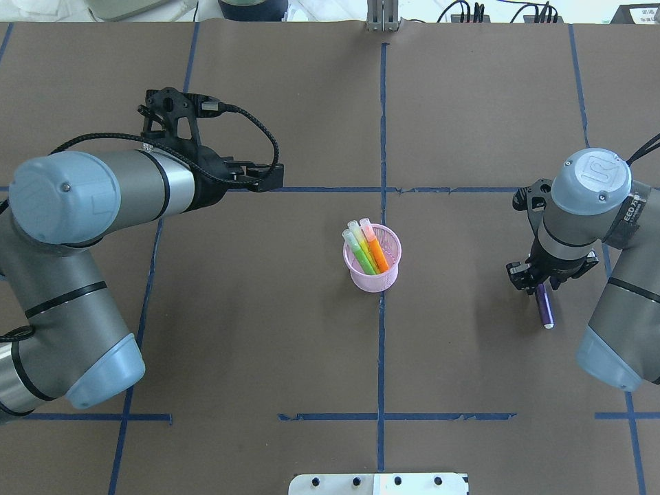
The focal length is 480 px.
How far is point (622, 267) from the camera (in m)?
0.54
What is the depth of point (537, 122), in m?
0.95
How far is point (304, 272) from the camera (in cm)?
84.1
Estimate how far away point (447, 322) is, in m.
0.81
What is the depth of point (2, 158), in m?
0.91
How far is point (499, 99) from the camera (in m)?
0.97
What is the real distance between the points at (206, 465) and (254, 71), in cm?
74.2
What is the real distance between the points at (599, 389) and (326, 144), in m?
0.65
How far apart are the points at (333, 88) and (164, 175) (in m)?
0.57
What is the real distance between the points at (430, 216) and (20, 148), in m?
0.80
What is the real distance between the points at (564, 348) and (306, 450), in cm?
44.3
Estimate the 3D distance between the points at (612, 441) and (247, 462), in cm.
56.4
